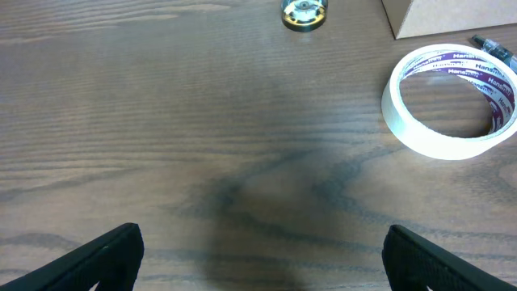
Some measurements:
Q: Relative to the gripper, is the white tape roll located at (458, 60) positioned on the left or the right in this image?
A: right
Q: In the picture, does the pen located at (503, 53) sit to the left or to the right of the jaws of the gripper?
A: right
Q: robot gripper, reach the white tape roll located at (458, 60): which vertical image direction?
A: up
